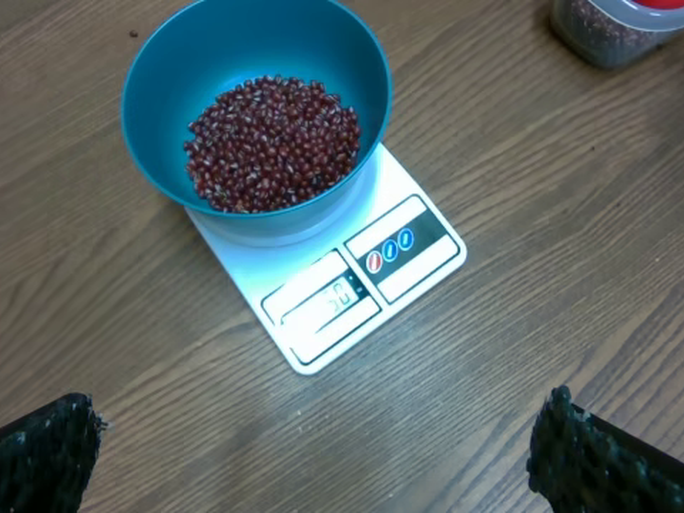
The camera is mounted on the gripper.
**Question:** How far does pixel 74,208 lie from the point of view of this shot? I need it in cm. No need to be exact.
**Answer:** 37 cm

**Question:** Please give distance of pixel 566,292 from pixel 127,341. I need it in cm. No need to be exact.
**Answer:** 33 cm

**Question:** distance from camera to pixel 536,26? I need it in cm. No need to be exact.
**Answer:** 42 cm

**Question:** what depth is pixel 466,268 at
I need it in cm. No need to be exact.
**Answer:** 35 cm

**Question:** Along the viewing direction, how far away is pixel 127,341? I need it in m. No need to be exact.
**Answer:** 0.34 m

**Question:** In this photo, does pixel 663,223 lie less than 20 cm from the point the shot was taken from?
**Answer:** no

